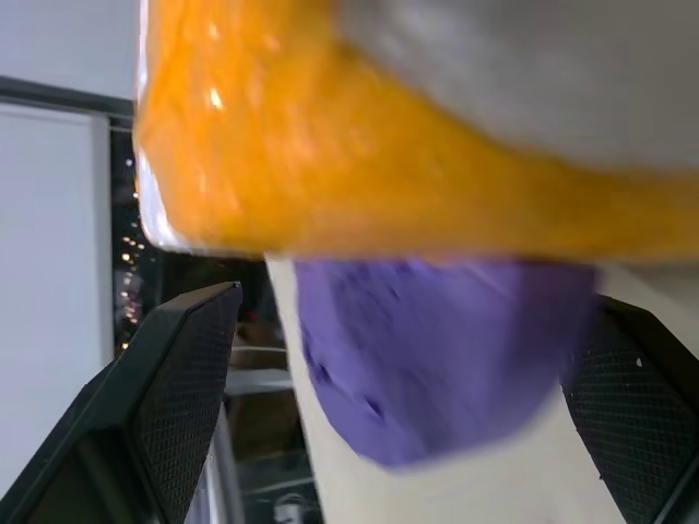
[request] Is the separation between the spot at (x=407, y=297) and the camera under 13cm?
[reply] yes
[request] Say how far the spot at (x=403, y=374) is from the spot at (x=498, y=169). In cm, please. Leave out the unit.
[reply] 4.0
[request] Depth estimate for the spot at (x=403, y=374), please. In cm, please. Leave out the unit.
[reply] 8.0
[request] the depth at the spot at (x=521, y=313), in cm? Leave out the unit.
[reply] 6.6
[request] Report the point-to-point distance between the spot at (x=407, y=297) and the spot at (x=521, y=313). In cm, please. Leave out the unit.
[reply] 2.0
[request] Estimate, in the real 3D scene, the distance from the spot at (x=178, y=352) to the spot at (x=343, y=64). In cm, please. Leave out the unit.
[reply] 5.2
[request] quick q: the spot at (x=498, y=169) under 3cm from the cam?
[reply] no
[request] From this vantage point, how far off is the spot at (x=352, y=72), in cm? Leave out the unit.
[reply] 6.7
